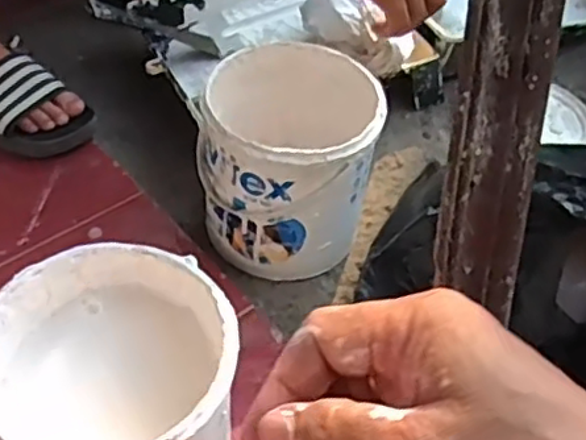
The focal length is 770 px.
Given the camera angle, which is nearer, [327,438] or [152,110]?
[327,438]

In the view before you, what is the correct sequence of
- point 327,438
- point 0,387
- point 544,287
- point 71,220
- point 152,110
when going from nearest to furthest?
point 327,438 < point 0,387 < point 544,287 < point 71,220 < point 152,110

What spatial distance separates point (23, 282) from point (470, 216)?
35.1cm

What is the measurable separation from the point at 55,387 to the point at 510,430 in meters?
0.435

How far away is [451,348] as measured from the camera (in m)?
0.233

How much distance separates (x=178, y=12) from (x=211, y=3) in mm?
49

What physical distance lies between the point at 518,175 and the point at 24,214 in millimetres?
622

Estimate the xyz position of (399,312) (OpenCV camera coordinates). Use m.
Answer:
(0.035, 0.030, 0.251)

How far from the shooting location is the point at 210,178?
776 mm

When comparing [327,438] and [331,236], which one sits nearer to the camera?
[327,438]

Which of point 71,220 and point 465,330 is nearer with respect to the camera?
point 465,330

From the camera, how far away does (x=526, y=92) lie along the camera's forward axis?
31.8 cm

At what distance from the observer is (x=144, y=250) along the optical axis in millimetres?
571

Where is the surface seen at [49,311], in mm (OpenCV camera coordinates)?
(-183, 69, 573)

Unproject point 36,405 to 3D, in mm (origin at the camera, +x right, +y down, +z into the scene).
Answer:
(-190, 137, 566)

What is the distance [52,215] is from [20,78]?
0.184 meters

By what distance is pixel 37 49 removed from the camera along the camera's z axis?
3.471 ft

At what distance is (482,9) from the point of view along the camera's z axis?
29.8cm

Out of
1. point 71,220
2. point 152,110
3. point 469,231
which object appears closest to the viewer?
point 469,231

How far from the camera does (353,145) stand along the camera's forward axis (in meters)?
0.711

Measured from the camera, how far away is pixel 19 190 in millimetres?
837

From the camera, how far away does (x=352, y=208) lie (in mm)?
797

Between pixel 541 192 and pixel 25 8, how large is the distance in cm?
78.6
